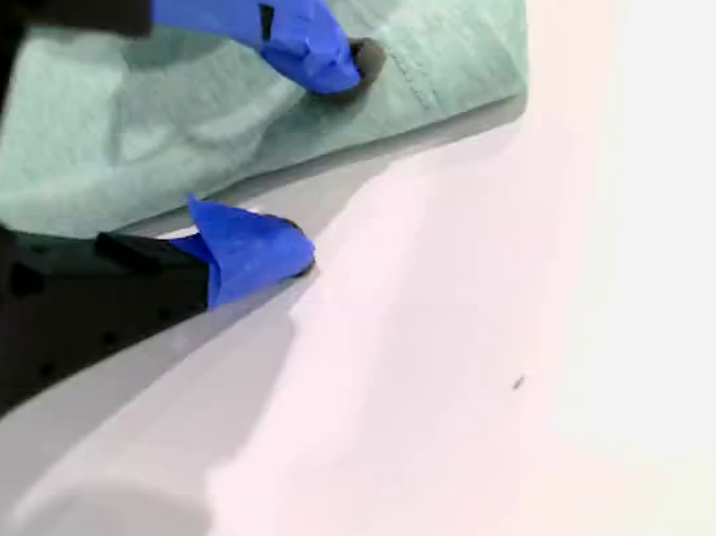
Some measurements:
Check which of point column 526, row 470 and point column 397, row 202 is farther from the camera.
Options: point column 526, row 470 | point column 397, row 202
point column 397, row 202
Check which of point column 506, row 52 and point column 244, row 200 is farther from the camera.
Options: point column 506, row 52 | point column 244, row 200
point column 244, row 200
Find the distance between point column 308, row 303 and point column 397, row 202.
Options: 2.7 cm | 3.9 cm
3.9 cm
